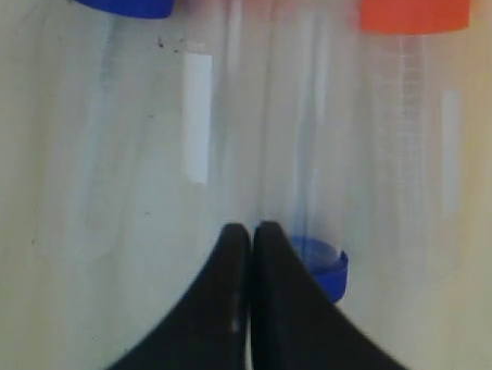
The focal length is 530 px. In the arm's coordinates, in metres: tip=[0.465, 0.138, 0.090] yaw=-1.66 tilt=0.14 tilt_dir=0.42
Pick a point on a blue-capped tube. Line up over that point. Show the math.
Blue-capped tube: at (117, 77)
Going straight down, the gripper lands at: (266, 152)
Error right in the picture: about -0.057 m
Error up in the picture: about 0.027 m
Picture right, in the arm's axes = (cos(yaw), sin(yaw)) = (cos(-1.66), sin(-1.66)) = (-0.089, -0.996)
Picture up, in the arm's axes = (-sin(yaw), cos(yaw)) = (0.996, -0.089)
Move = error right * picture right + error up * picture up = -0.057 * (-0.089, -0.996) + 0.027 * (0.996, -0.089) = (0.032, 0.054) m
New position = tip + move = (0.465, 0.138) + (0.032, 0.054) = (0.497, 0.192) m
Length of the move = sqrt(0.032^2 + 0.054^2) = 0.063 m
Lined up before moving (within 0.02 m)? 0.063 >= 0.02, so no
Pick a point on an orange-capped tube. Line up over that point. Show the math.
Orange-capped tube: at (227, 45)
Going straight down, the gripper lands at: (266, 152)
Error right in the picture: about -0.016 m
Error up in the picture: about 0.040 m
Picture right, in the arm's axes = (cos(yaw), sin(yaw)) = (cos(-1.66), sin(-1.66)) = (-0.089, -0.996)
Picture up, in the arm's axes = (-sin(yaw), cos(yaw)) = (0.996, -0.089)
Move = error right * picture right + error up * picture up = -0.016 * (-0.089, -0.996) + 0.040 * (0.996, -0.089) = (0.041, 0.012) m
New position = tip + move = (0.465, 0.138) + (0.041, 0.012) = (0.506, 0.150) m
Length of the move = sqrt(0.041^2 + 0.012^2) = 0.043 m
Lined up before moving (within 0.02 m)? 0.043 >= 0.02, so no
